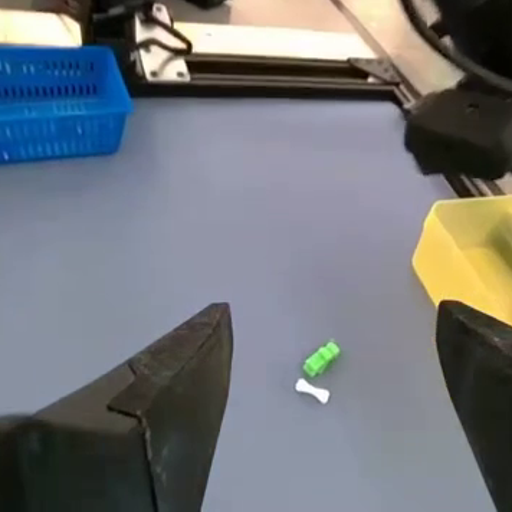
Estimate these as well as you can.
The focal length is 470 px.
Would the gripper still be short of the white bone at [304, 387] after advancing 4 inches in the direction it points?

yes

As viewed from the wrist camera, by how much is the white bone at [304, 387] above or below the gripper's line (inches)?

6.2 inches down

